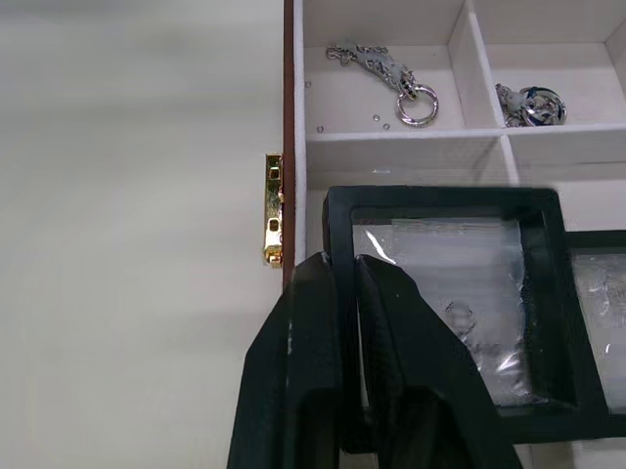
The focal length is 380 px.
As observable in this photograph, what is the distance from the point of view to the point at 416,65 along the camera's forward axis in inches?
7.23

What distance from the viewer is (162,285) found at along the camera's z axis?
16.1 cm

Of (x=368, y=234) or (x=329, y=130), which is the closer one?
(x=368, y=234)

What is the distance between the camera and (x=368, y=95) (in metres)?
0.18

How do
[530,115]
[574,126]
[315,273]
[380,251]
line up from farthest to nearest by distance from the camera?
[530,115] → [574,126] → [380,251] → [315,273]

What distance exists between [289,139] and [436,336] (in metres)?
0.08

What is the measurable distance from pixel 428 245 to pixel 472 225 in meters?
0.01

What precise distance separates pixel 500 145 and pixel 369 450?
122 mm

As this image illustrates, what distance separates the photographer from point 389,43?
18.1cm

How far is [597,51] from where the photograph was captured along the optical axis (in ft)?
0.61

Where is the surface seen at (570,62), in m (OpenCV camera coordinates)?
(0.128, -0.086, 0.185)

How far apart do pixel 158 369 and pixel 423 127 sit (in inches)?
6.05

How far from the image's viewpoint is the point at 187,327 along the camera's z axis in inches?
6.11

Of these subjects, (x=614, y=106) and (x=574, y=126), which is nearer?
(x=574, y=126)

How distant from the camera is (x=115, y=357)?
0.15 m

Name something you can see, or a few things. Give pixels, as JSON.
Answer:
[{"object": "ring", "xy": [432, 98]}]

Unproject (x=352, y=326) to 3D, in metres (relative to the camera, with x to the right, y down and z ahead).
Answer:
(0.010, 0.022, 0.093)

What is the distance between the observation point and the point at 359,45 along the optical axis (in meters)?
0.18
